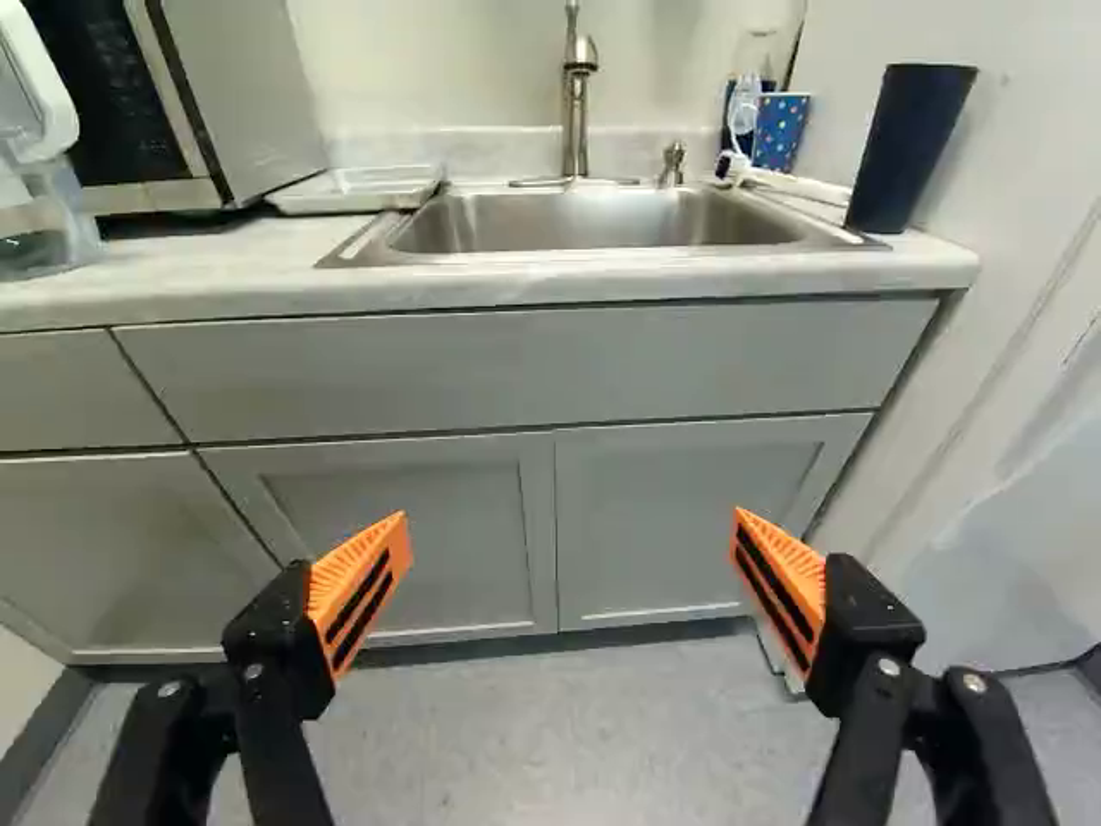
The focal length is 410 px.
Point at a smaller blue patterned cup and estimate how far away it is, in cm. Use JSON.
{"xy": [781, 110], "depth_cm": 70.4}
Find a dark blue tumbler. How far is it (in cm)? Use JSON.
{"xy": [922, 95], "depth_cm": 41.2}
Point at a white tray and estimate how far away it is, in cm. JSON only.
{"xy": [387, 179], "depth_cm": 83.6}
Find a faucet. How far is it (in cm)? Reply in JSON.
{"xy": [578, 61], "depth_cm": 53.8}
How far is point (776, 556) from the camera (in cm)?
14.3
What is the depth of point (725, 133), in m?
0.829
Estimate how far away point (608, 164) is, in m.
0.868
